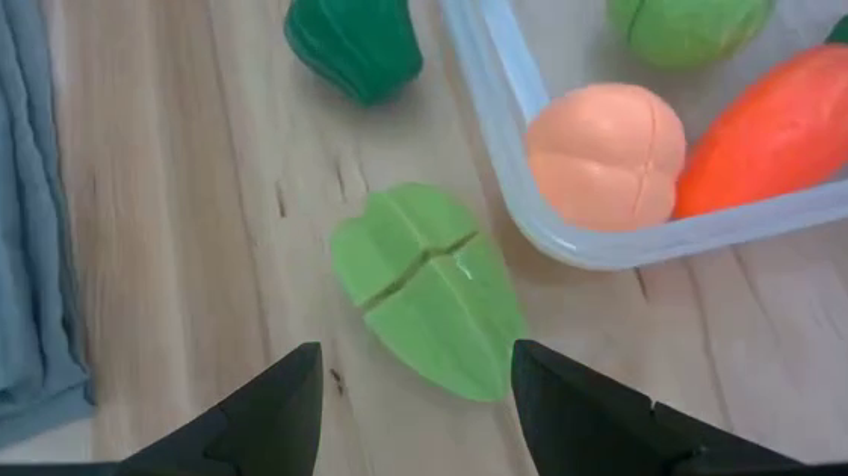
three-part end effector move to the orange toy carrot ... Right by 4.4 inches, up by 1.6 inches, forward by 2.2 inches
